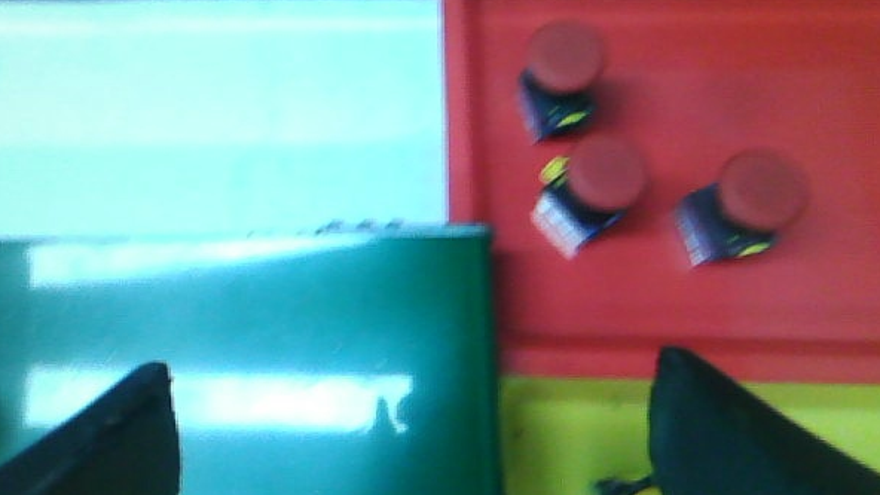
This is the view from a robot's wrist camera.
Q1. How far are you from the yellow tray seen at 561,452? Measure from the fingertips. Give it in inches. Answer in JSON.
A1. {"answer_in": 10.7}

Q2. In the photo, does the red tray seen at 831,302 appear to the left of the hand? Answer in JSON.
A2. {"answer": false}

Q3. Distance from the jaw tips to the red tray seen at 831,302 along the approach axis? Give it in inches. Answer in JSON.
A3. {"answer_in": 9.3}

